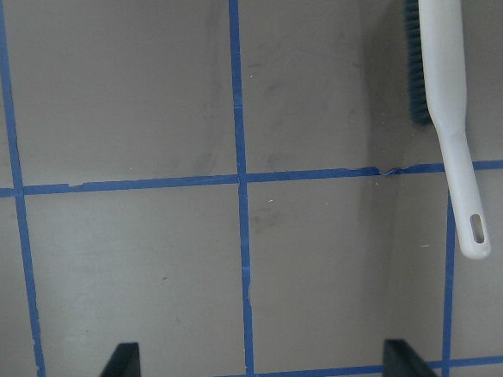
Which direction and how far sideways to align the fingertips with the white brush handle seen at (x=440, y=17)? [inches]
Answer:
Lining my fingers up with the white brush handle seen at (x=440, y=17) takes a sideways move of 7.3 inches to the right.
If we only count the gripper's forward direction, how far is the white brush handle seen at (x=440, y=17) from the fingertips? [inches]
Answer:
Looking down the gripper's axis, the fingertips are behind the white brush handle seen at (x=440, y=17) by 9.1 inches.
